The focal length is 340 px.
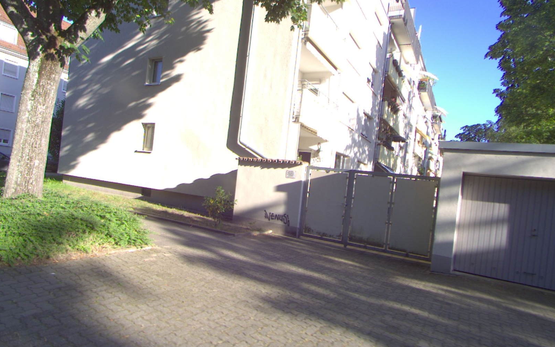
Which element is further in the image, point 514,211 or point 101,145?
point 101,145

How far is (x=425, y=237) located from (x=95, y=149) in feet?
48.2

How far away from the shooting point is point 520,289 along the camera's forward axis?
20.0 feet

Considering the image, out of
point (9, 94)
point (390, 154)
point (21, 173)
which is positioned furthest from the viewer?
point (9, 94)

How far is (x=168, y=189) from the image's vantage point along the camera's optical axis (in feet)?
44.2

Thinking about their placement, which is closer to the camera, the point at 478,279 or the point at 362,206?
the point at 478,279

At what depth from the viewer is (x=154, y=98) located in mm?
14247

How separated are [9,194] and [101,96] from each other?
1167cm

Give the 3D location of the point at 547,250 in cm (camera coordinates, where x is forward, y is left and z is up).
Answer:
(619, -485, -134)

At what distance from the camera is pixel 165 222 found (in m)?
9.10

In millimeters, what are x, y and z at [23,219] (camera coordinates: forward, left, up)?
(4496, 3413, -590)

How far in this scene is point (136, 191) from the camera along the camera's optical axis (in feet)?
48.3

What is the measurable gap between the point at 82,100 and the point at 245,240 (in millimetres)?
13433

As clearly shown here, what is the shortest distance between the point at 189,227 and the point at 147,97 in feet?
26.0

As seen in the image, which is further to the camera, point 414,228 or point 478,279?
point 414,228

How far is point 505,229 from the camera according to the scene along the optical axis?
6525 millimetres

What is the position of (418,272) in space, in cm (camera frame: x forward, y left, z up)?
(669, -277, -188)

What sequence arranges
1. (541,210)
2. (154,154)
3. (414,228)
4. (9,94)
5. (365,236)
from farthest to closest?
(9,94), (154,154), (365,236), (414,228), (541,210)

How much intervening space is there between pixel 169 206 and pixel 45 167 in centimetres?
759

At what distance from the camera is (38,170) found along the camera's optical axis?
5.80 meters

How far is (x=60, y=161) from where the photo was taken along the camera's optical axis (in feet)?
56.6

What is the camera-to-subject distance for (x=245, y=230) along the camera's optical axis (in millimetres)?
8993

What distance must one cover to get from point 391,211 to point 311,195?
2.12m
